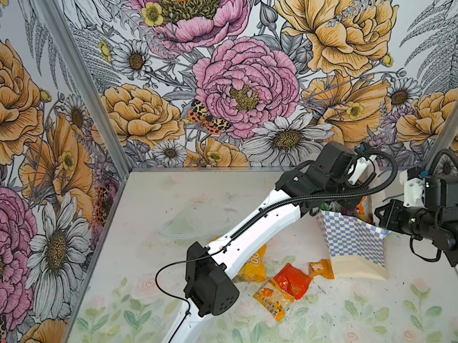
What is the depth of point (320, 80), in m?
0.993
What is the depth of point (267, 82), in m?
0.996
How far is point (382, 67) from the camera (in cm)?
96.2
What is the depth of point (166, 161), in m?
1.239
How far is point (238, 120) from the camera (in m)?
1.096
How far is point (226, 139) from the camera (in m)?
1.160
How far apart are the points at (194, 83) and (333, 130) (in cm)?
50.3
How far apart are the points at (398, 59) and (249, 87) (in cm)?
45.6
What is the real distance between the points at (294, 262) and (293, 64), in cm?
60.1
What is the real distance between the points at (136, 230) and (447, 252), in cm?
88.6
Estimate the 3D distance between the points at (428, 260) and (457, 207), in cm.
11.6
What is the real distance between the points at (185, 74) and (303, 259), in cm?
67.8
